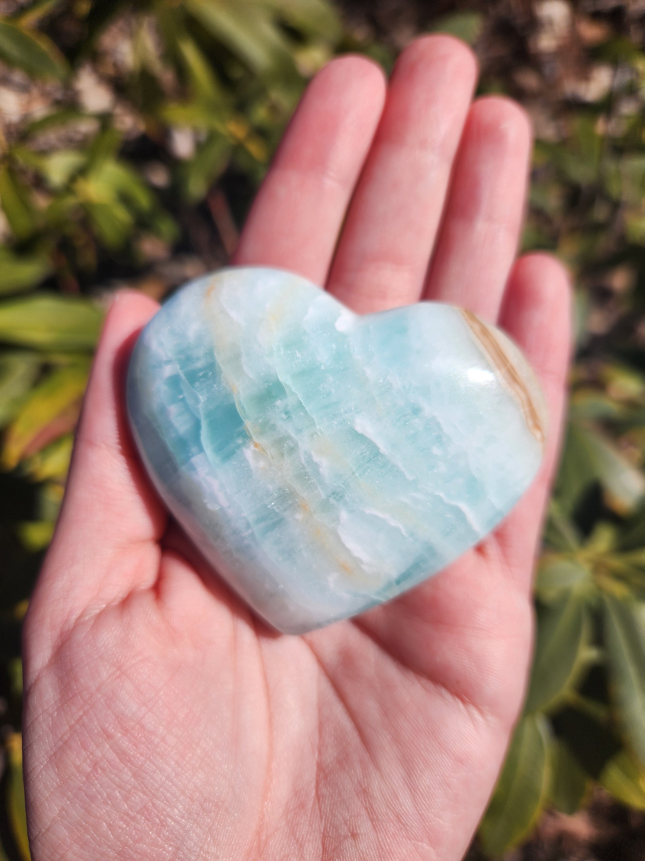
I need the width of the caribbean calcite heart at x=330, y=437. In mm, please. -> 73 millimetres.
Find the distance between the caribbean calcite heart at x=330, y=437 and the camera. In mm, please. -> 140 millimetres.
